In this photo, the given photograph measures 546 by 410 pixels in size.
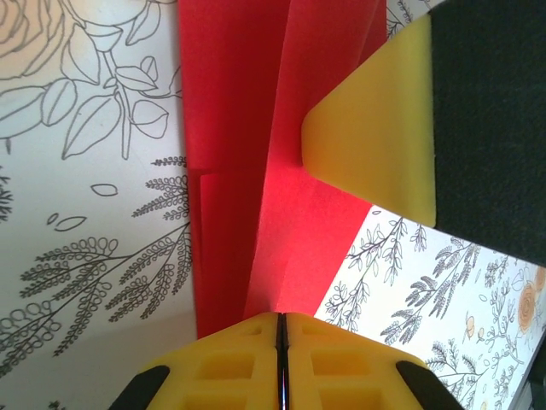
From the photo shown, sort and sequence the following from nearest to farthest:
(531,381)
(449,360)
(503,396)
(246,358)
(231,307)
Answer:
(246,358), (231,307), (449,360), (503,396), (531,381)

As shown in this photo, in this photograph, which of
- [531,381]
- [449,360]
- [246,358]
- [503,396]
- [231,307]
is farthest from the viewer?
[531,381]

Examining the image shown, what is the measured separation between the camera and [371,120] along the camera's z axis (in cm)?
6.5

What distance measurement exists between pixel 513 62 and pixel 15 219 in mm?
94

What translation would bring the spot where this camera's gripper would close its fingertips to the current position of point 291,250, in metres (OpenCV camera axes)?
(0.003, -0.020, 0.015)

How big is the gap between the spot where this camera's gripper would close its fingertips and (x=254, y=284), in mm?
15

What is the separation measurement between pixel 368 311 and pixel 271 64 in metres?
0.104

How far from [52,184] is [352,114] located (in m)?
0.066

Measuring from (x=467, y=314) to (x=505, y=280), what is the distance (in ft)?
0.203

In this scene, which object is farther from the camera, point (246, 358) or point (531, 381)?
point (531, 381)

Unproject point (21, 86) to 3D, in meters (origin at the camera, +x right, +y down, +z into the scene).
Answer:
(-0.052, -0.024, 0.067)

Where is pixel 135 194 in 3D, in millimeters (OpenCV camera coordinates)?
(-35, -3, 81)

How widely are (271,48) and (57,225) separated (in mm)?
75

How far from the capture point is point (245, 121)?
0.095 m

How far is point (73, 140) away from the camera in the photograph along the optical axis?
0.073 meters

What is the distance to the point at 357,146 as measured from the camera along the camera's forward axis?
70 millimetres

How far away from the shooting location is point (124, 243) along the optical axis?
80 millimetres

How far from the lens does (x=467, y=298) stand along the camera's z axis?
0.198m

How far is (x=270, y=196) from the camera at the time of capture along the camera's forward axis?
101 millimetres

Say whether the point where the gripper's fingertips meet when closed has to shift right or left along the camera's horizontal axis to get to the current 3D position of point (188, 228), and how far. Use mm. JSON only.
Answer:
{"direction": "left", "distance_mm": 25}

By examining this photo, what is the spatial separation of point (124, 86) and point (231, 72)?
0.029 metres

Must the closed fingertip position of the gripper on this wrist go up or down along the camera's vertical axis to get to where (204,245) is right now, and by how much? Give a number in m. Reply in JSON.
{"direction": "up", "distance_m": 0.023}

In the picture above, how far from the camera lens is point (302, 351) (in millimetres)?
68

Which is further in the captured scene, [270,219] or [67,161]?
[270,219]

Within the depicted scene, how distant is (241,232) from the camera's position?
0.316ft

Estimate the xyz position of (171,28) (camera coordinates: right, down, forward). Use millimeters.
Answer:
(-27, -45, 85)

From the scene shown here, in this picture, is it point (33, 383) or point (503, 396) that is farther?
point (503, 396)
